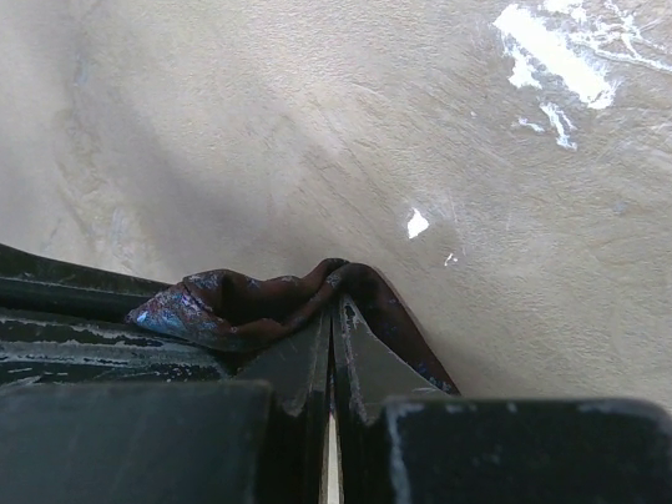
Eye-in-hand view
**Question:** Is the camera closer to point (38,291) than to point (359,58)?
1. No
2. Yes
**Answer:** 2. Yes

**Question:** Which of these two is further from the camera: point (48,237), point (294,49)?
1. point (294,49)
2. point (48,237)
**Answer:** 2. point (48,237)

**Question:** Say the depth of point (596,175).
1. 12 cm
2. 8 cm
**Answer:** 1. 12 cm

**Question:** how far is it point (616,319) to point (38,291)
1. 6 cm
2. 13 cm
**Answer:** 2. 13 cm

